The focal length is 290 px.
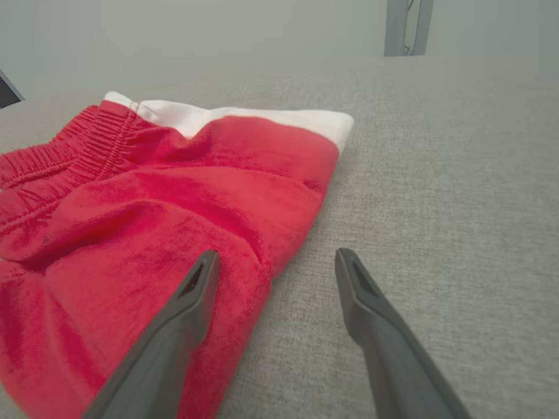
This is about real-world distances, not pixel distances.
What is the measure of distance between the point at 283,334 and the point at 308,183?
6.7 centimetres

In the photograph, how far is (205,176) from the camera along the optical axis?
131 millimetres

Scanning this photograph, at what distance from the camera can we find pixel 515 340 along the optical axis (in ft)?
0.300

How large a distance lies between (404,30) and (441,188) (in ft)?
1.617

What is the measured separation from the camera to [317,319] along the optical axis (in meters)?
0.108

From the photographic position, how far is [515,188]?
13.5 cm

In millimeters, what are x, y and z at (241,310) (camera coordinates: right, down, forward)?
(-14, 36, 100)

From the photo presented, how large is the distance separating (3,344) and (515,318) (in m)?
0.191

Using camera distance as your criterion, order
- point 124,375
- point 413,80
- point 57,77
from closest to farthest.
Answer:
point 124,375
point 413,80
point 57,77

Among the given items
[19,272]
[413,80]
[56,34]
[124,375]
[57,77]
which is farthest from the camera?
[57,77]

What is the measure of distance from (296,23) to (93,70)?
0.502 meters

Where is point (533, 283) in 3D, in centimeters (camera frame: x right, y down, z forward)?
(9.3, 2.7, 10.3)

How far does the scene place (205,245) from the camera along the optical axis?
112 millimetres

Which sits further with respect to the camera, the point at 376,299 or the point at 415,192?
the point at 415,192

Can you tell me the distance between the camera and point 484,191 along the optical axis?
0.448 feet

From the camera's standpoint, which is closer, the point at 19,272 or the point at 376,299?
the point at 376,299

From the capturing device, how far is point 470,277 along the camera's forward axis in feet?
0.355

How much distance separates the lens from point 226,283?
0.342 ft

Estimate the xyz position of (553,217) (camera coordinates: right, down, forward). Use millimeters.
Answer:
(116, 3, 121)

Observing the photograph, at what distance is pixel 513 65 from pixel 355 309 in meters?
0.265

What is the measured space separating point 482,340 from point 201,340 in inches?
3.63

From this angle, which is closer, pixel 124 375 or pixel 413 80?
pixel 124 375

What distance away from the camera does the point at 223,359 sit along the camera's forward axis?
0.308ft
